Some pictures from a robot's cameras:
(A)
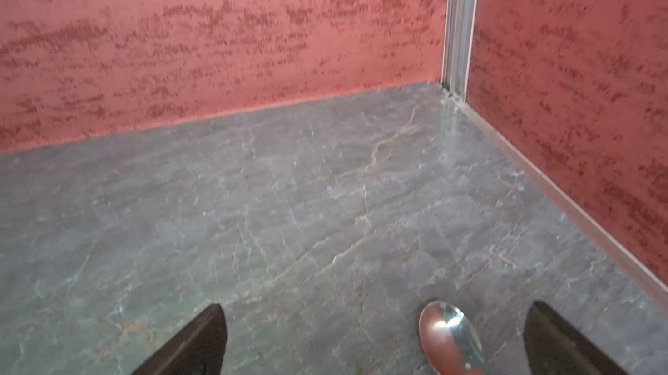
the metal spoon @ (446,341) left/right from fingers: 47 millimetres to the right
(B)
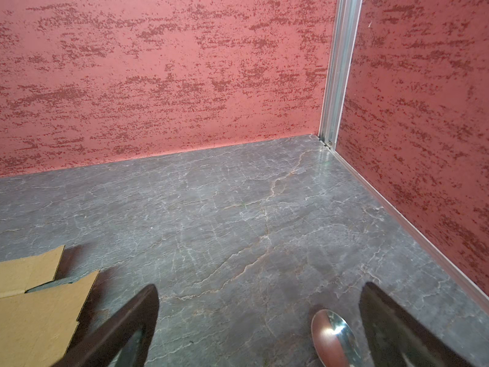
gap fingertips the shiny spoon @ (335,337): 124 millimetres
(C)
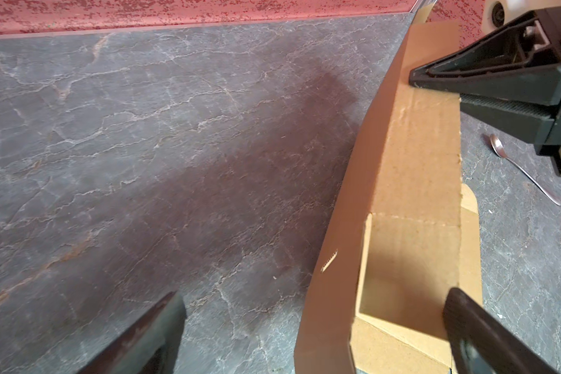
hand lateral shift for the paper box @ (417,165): 54 millimetres to the right
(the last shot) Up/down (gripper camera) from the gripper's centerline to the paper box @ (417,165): Up
